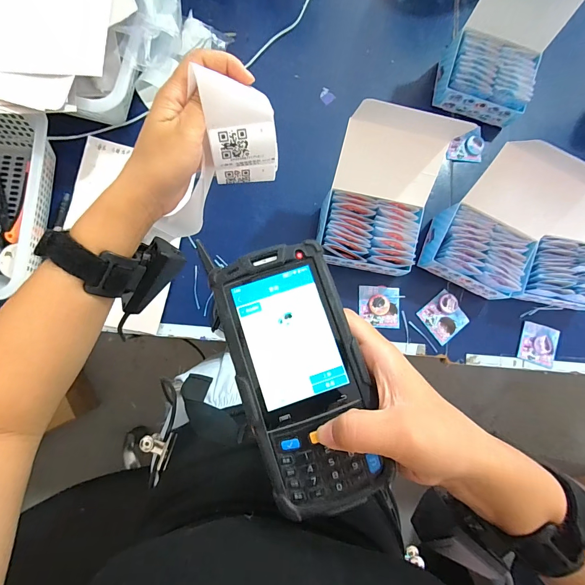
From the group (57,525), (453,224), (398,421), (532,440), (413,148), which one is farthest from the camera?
(532,440)

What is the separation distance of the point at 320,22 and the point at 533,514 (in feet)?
2.443

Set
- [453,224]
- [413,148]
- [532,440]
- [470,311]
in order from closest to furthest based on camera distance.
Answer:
[413,148] < [453,224] < [470,311] < [532,440]

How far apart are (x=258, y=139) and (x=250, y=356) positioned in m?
0.169

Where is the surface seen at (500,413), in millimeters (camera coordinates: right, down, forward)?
(826, 480, 1316)

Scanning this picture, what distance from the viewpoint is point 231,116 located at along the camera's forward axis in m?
0.245

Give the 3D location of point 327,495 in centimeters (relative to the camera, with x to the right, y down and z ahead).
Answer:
(1.9, 11.1, 18.1)

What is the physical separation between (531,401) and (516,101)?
1.200 metres

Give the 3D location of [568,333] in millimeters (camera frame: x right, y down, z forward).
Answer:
(489, 73, 589)

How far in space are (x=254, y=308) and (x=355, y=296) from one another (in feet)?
1.215

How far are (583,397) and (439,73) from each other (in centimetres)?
138.3

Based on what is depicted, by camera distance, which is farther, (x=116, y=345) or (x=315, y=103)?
(x=116, y=345)

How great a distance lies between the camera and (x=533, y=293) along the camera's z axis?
0.530 meters

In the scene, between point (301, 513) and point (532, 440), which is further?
point (532, 440)

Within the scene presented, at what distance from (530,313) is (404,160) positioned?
1.189ft

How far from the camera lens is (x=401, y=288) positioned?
1.816ft

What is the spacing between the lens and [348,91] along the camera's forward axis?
0.594 meters

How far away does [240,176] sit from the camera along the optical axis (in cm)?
29.2

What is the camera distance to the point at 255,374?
0.194 m

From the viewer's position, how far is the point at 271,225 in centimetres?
53.9

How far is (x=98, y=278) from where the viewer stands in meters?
0.241

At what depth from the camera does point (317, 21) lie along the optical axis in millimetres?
600

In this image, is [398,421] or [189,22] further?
[189,22]
